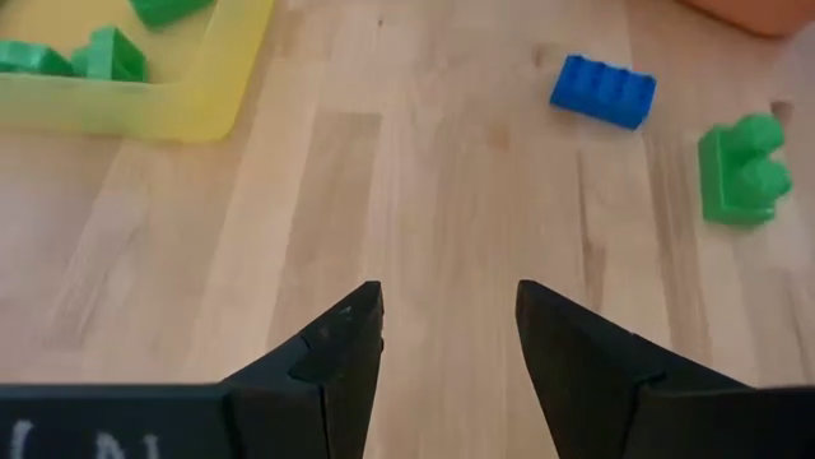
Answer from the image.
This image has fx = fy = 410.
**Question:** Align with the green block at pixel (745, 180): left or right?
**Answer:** right

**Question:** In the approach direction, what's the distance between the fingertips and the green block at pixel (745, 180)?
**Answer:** 13.9 cm

